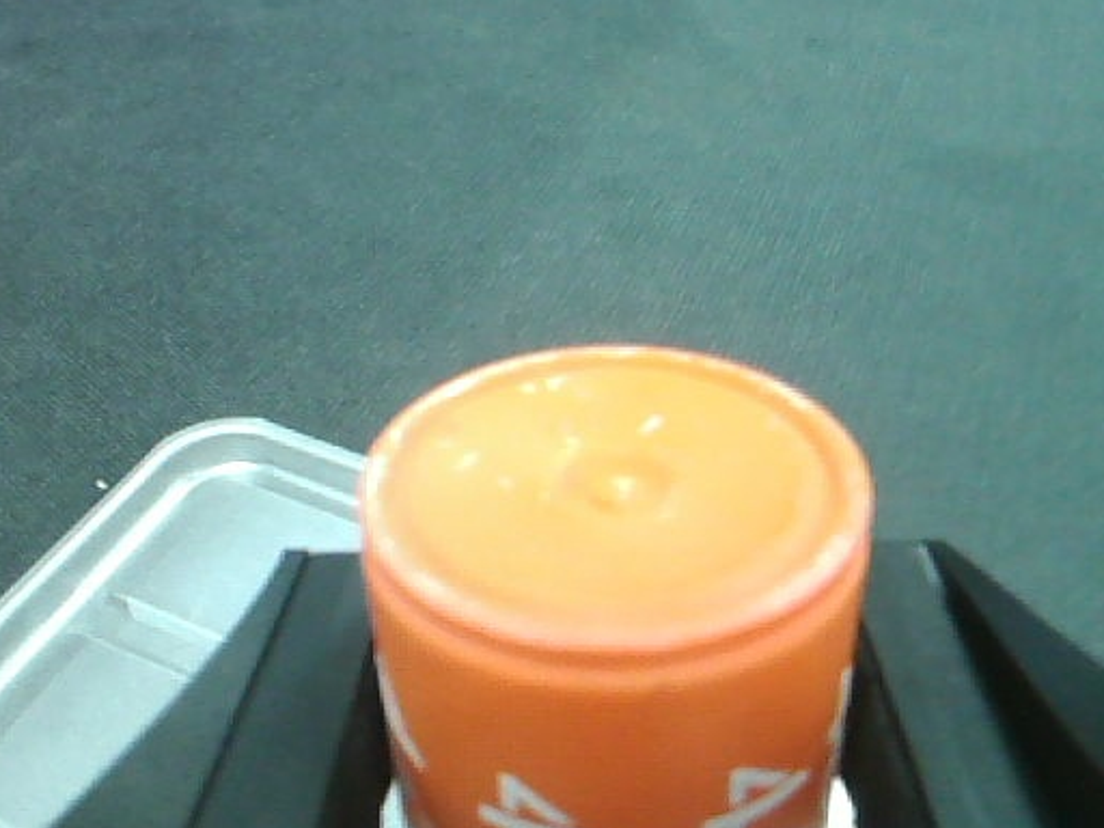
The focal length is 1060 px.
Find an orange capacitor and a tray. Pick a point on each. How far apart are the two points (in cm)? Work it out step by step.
Orange capacitor: pixel (617, 555), depth: about 8.2 cm
Tray: pixel (91, 643), depth: about 20.3 cm
Offset in the image plane: about 10.7 cm
Depth offset = 20.3 - 8.2 = 12.1 cm
Distance = sqrt(offset in the image plane^2 + depth offset^2) = sqrt(10.7^2 + 12.1^2) = 16.2 cm
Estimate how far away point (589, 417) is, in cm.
9.8
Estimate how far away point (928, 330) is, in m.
0.299
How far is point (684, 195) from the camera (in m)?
0.343
